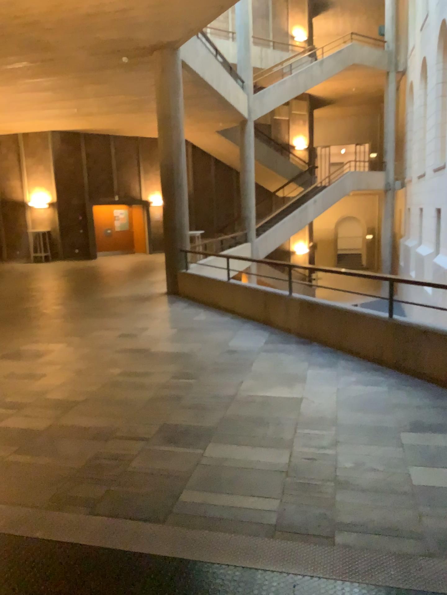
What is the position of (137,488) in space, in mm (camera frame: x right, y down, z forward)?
(-515, 1195, 3021)

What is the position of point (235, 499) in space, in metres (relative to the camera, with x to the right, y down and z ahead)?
(0.07, 1.21, 2.88)

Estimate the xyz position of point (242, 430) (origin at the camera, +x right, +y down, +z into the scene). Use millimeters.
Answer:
(149, 1056, 3785)

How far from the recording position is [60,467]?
10.8 feet

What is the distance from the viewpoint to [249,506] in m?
2.81

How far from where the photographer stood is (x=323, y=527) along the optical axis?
103 inches

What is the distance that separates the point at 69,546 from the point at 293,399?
2.33 meters

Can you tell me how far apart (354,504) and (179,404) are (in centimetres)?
190

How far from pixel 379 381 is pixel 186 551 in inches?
112

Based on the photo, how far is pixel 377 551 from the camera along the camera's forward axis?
2408mm

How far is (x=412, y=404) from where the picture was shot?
13.7ft

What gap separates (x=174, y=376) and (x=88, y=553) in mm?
2575

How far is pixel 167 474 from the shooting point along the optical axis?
318 cm

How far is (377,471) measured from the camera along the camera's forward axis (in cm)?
313

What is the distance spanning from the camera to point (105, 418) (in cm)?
405

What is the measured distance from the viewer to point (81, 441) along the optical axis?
12.0 feet
